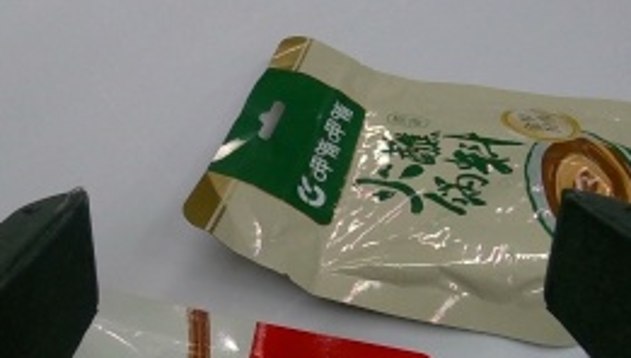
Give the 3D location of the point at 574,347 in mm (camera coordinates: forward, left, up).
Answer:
(169, -79, -52)

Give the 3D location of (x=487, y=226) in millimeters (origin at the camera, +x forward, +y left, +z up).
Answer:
(183, -57, -16)

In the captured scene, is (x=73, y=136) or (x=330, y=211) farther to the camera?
(x=73, y=136)

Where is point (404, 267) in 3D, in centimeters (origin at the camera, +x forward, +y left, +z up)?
(17.5, -2.9, -2.9)

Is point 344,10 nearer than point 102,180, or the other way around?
point 102,180

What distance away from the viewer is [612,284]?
0.277 feet

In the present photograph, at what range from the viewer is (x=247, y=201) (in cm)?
17.9

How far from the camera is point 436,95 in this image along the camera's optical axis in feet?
0.803

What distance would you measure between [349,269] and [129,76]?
15.4 cm

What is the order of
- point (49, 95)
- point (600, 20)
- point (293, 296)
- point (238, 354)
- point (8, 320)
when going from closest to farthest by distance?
1. point (8, 320)
2. point (238, 354)
3. point (293, 296)
4. point (49, 95)
5. point (600, 20)

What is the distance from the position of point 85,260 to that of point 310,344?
0.267 feet

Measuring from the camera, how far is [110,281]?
0.178m

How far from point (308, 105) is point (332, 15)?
0.092 m

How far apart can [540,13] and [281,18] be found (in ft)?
0.458

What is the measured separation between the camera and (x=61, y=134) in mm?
228

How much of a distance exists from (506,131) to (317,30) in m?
0.116

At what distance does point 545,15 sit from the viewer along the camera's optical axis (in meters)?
0.294

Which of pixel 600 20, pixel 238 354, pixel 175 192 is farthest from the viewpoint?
pixel 600 20

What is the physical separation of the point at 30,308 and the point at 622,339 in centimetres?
8.8

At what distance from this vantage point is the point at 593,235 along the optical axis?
3.47 inches

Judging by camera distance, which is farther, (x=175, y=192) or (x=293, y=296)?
(x=175, y=192)

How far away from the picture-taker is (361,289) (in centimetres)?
17.3

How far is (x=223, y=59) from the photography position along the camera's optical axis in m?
0.265
